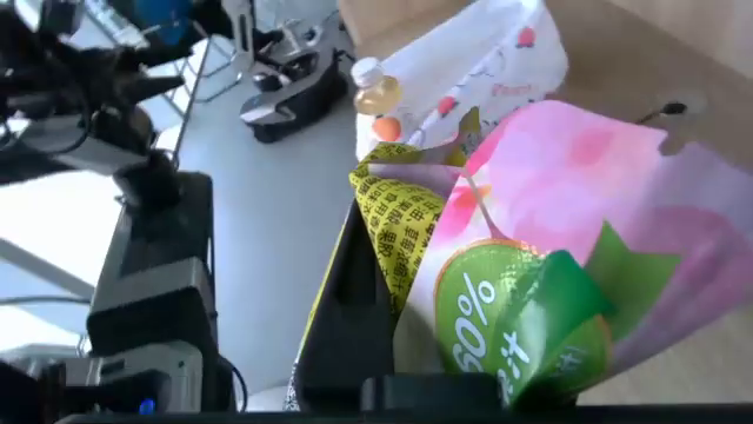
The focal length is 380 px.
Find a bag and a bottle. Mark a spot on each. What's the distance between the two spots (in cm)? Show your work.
Bag: at (485, 64), depth ≈ 50.2 cm
Bottle: at (378, 99), depth ≈ 51.1 cm
Gap across the image ≈ 14.8 cm
Depth gap = 51.1 - 50.2 = 0.9 cm
Total distance = √(gap across the image² + depth gap²) = √(14.8² + 0.9²) = 14.8 cm
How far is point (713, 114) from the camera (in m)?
0.479
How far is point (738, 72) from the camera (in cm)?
47.1
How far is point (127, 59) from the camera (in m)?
0.513
